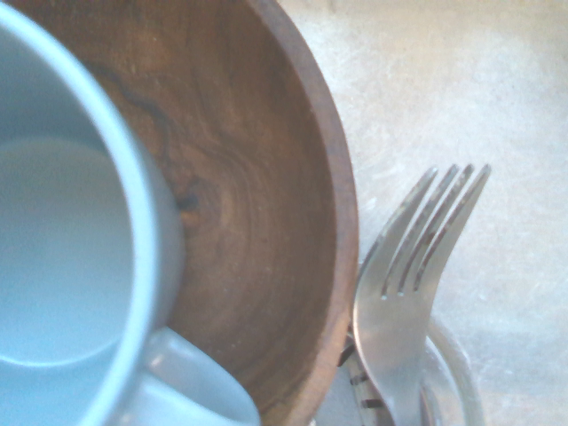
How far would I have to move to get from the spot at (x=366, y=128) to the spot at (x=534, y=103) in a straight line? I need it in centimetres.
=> 6.8 cm
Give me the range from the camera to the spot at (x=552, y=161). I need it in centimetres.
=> 21.5 cm
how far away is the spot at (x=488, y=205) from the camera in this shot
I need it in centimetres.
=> 21.5 cm
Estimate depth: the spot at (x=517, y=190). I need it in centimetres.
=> 21.5 cm
